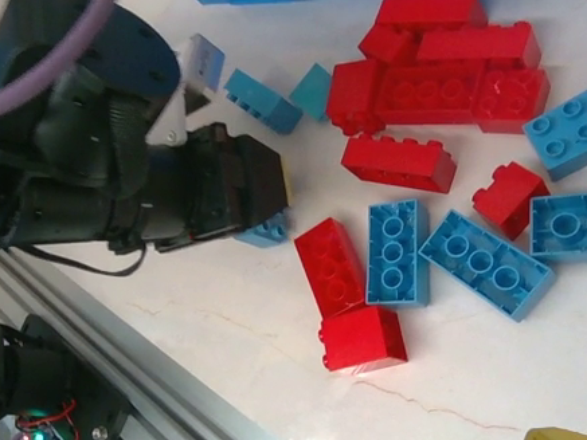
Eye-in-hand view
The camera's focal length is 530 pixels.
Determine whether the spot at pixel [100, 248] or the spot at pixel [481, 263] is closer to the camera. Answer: spot at pixel [481, 263]
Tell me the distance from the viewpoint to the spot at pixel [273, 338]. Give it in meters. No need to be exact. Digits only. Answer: 0.38
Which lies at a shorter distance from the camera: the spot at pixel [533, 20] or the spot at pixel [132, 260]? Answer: spot at pixel [533, 20]
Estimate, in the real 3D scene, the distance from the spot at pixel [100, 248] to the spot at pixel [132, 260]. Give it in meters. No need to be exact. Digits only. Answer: 0.06
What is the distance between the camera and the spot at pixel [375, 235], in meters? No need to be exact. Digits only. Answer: 0.34
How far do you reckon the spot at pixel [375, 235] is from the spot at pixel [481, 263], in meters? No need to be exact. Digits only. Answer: 0.07
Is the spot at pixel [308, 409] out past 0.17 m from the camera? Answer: yes
